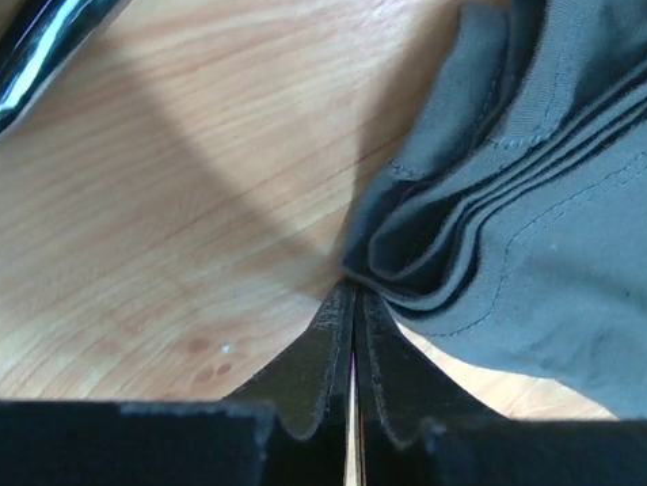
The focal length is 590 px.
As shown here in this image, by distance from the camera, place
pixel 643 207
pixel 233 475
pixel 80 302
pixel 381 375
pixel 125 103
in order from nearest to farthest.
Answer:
pixel 233 475
pixel 381 375
pixel 125 103
pixel 80 302
pixel 643 207

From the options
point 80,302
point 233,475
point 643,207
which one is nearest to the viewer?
point 233,475

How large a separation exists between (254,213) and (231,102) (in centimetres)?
2.6

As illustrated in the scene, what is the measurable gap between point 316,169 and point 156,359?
0.062 metres

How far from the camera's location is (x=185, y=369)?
5.95 inches

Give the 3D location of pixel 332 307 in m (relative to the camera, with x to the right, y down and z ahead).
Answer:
(0.002, 0.013, 0.123)

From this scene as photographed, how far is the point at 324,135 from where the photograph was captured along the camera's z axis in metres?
0.125

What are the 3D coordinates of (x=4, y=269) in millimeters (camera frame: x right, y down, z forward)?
(-64, 5, 122)

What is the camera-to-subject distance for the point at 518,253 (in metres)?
0.150

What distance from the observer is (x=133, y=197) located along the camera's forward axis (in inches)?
4.76

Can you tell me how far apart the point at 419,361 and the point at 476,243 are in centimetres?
5.7

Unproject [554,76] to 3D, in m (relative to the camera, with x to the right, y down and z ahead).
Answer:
(0.050, -0.036, 0.124)

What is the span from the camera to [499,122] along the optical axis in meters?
0.128

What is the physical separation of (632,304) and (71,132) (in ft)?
0.549

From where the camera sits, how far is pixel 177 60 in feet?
0.355

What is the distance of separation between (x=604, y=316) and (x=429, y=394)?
0.125 m

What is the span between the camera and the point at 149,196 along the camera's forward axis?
122 millimetres

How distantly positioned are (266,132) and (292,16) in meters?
0.024

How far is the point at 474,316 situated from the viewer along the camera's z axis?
0.155 m

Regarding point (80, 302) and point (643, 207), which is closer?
point (80, 302)

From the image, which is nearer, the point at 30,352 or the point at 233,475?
the point at 233,475

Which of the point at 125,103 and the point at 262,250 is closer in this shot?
the point at 125,103

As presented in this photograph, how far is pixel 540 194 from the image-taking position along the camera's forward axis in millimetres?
141
